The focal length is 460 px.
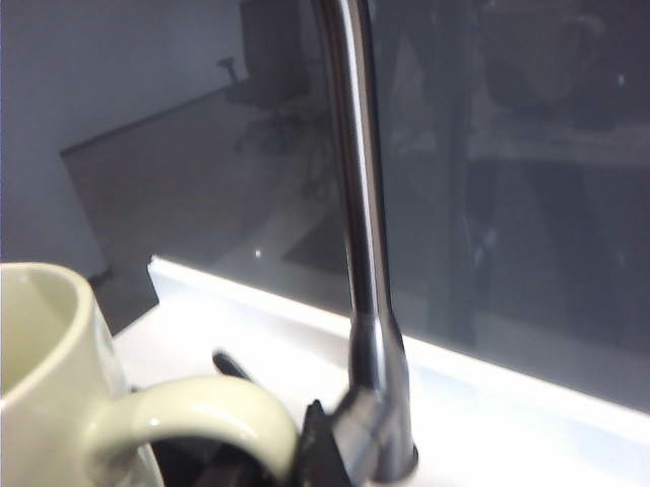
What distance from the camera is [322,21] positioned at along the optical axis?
20.2 cm

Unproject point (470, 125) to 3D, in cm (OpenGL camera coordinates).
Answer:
(8.2, 6.8, -27.1)

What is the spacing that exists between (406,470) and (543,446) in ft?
0.330

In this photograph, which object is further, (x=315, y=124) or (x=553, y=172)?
(x=315, y=124)

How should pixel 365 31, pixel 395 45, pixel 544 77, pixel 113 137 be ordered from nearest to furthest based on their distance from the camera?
pixel 365 31, pixel 544 77, pixel 395 45, pixel 113 137

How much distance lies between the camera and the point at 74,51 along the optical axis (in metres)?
0.440

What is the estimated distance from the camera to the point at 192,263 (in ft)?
1.693

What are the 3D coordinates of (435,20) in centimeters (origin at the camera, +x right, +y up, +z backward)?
(5.7, 12.0, -25.2)

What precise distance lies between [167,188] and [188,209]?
0.031 metres

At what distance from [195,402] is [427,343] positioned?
1.045 ft

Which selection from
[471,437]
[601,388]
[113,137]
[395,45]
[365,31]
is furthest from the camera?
[113,137]

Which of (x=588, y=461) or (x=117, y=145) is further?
(x=117, y=145)

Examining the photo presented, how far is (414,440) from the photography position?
14.35 inches

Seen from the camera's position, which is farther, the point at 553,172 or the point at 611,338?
the point at 611,338

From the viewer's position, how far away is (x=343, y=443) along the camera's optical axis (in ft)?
0.882

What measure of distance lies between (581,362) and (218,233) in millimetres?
329

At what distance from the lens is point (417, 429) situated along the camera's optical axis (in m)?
0.373

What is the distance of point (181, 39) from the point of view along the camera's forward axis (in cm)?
35.9

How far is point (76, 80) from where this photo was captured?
0.462m

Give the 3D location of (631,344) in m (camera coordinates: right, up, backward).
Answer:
(0.185, -0.063, -0.285)

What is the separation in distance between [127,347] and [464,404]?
1.176 feet

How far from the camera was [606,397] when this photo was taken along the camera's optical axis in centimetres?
31.1

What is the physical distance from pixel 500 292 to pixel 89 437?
28.3 cm
